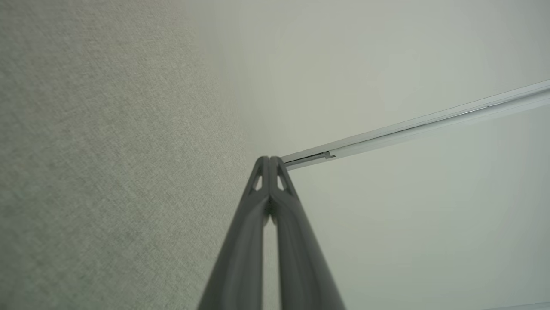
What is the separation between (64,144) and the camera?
12.8cm

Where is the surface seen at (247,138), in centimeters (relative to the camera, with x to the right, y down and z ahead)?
(-5.3, -2.2, 40.2)

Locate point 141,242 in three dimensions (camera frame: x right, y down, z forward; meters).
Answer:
(-0.101, 0.070, 0.156)

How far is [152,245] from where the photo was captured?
6.38 inches

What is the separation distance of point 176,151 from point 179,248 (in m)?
0.09

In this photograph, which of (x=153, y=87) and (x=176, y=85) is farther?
(x=176, y=85)

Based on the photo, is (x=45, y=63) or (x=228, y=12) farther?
(x=228, y=12)

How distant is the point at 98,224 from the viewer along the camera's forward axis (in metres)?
0.13

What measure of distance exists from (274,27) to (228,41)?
129mm

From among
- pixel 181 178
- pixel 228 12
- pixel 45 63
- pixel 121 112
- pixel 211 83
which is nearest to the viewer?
pixel 45 63

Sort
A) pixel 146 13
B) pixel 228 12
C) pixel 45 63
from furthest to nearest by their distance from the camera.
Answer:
pixel 228 12
pixel 146 13
pixel 45 63

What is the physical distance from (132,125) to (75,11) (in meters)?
0.10

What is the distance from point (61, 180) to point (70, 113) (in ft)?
0.15

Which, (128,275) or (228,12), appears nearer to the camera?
(128,275)

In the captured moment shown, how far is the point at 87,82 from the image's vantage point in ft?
0.50

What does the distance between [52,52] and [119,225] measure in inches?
5.02

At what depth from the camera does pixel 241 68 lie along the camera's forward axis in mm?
586

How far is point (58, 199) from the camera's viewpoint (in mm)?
118

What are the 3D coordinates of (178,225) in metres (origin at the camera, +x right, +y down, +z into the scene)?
(-0.087, 0.068, 0.189)

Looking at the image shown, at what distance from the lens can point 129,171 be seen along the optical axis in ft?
0.54

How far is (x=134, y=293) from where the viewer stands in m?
0.14

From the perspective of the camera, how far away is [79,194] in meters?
0.13

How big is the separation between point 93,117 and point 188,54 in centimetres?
18.6
